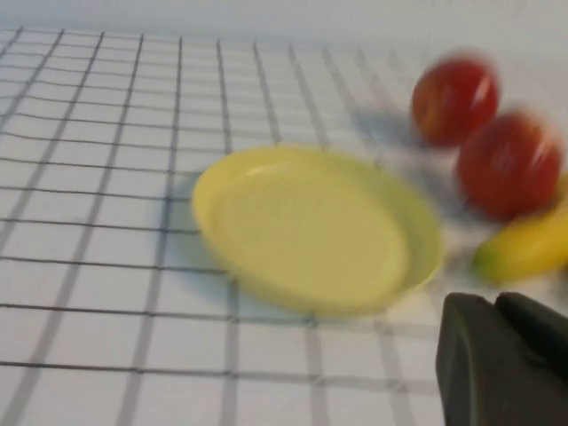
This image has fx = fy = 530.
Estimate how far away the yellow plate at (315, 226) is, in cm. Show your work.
Real span ≈ 16.9 cm
Edges: (190, 202), (440, 260)
Span in the image = √((440 − 190)² + (260 − 202)²) = 257 px
Distance from the camera = focal length × real span ÷ span in the image = 530 × 16.9 ÷ 257 = 34.9 cm
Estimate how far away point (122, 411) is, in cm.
25.3
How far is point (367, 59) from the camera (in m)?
0.66
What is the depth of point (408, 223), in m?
0.39
